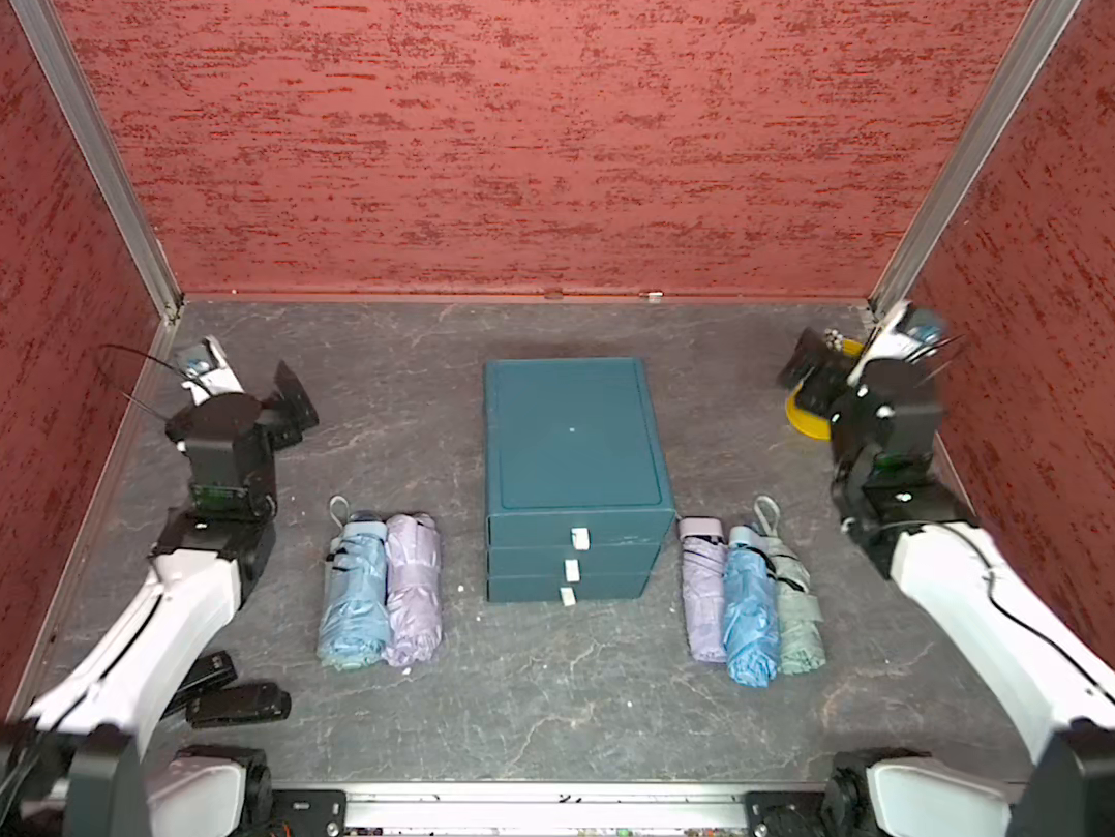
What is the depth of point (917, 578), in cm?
57.2
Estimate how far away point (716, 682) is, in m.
0.858
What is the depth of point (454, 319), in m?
1.213
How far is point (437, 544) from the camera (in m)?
0.931
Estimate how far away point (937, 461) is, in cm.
108.6
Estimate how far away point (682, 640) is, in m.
0.885
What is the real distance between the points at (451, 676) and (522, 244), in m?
0.648
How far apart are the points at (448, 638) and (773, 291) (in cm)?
79.1
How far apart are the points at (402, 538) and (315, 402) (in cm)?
29.3
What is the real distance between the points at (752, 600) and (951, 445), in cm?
49.3
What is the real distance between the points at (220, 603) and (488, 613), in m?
0.396
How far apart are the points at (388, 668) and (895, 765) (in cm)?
51.1
